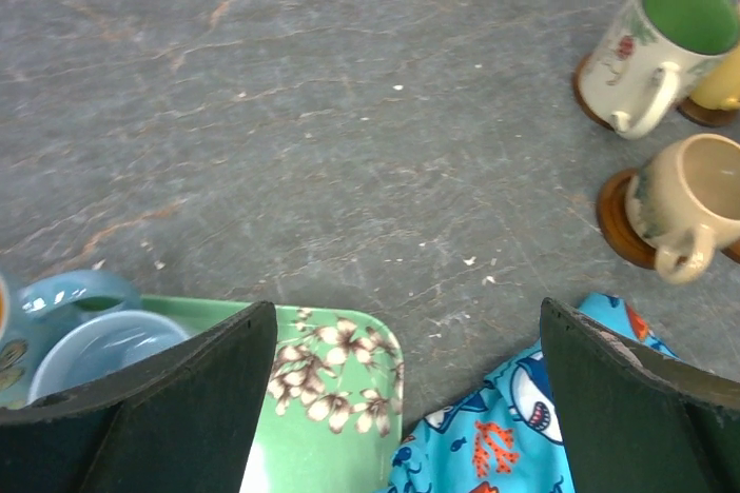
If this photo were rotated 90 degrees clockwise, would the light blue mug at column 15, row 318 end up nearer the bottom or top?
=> top
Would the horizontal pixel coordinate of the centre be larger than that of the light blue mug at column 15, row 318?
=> yes
